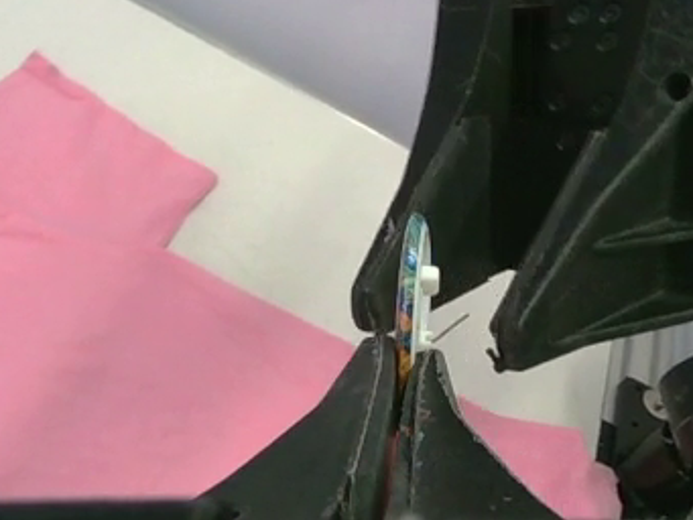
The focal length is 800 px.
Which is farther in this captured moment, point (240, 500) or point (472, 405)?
point (472, 405)

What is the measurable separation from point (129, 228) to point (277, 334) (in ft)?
0.439

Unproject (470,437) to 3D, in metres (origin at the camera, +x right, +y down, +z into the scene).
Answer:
(0.015, 0.022, 0.098)

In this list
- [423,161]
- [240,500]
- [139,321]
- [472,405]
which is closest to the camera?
[240,500]

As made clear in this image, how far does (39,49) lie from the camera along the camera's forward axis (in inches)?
27.46

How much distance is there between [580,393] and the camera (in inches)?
25.62

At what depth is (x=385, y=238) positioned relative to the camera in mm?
213

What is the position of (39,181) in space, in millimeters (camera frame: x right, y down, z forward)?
(-220, -56, 603)

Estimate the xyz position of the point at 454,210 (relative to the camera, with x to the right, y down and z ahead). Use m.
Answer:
(0.031, -0.014, 0.226)

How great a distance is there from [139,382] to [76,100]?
26.7cm

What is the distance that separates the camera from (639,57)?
20.0 centimetres

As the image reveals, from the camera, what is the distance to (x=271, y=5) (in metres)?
0.797

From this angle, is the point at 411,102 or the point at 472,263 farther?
the point at 411,102

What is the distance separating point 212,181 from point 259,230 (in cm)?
5.7

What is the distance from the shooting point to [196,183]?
65.4cm

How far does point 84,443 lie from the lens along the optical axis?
0.486 meters

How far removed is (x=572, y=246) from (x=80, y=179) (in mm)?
505

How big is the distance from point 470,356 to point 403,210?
17.15 inches

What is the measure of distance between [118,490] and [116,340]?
105mm

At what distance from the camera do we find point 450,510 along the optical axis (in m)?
0.075

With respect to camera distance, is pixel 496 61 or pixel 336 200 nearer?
pixel 496 61

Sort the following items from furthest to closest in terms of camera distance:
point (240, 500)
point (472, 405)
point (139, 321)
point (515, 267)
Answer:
point (472, 405) > point (139, 321) > point (515, 267) > point (240, 500)

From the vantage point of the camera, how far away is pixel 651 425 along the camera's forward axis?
2.073 ft
